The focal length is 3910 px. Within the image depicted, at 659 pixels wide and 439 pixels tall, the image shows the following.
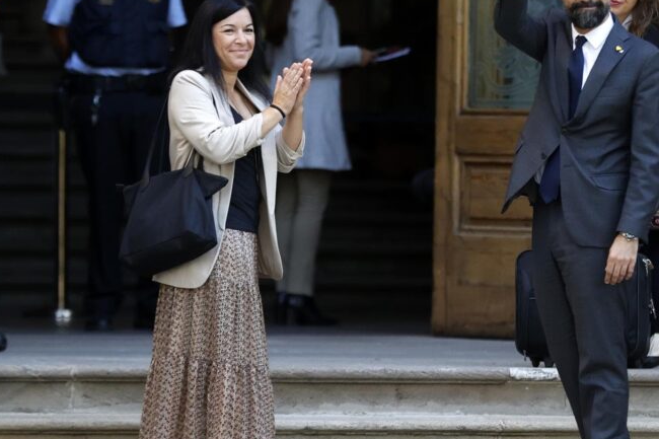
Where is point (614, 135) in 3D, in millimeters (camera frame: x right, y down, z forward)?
(878, -259, 12019)

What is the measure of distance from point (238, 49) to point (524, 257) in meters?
1.14

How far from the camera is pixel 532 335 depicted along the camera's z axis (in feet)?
42.2

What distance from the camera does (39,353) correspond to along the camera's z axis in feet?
49.6

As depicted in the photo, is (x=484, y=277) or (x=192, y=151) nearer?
(x=192, y=151)

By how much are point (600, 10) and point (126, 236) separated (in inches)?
64.6

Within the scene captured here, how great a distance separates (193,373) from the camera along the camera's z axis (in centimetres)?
1214

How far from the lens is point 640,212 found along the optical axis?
38.6ft

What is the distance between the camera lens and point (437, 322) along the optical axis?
678 inches

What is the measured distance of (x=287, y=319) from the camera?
18.8m

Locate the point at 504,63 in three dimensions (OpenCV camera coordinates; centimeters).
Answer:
(77, -68, 1714)

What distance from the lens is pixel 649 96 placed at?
1192cm

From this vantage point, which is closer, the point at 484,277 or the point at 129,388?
the point at 129,388

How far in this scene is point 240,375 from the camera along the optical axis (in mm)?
12173

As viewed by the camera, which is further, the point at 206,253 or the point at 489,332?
the point at 489,332

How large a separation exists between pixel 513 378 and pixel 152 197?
2231mm

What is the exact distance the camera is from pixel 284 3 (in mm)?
18592

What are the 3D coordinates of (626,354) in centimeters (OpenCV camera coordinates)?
(92, 42, 1216)

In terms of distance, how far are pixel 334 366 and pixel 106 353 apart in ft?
4.60

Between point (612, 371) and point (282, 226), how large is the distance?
23.1 ft

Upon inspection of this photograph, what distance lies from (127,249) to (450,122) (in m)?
5.03
